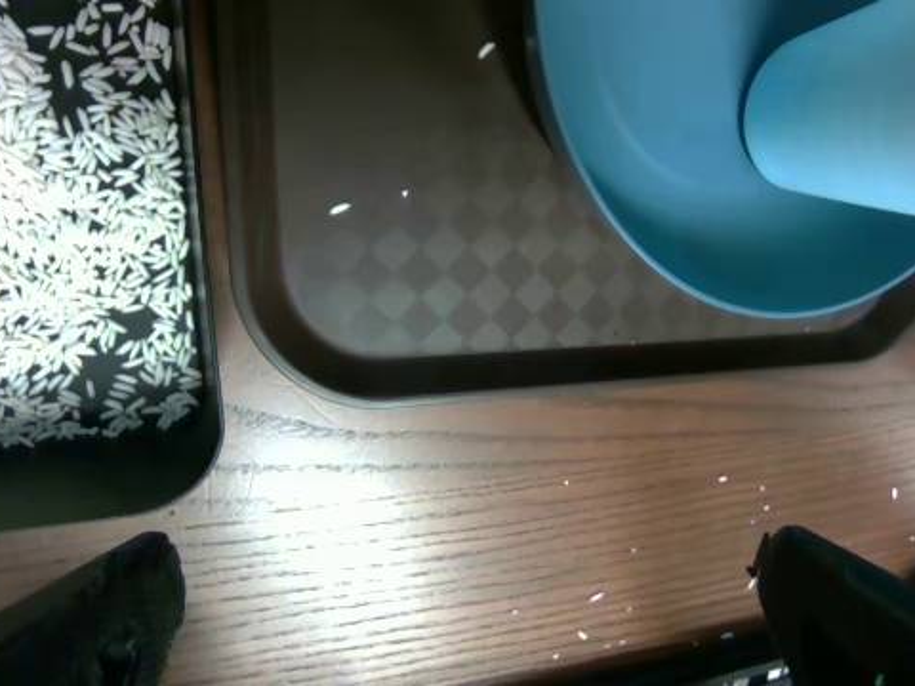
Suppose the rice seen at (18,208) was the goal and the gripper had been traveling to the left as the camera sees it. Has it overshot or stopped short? stopped short
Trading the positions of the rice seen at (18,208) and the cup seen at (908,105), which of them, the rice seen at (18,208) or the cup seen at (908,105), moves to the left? the cup
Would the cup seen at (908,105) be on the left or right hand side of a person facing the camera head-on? left
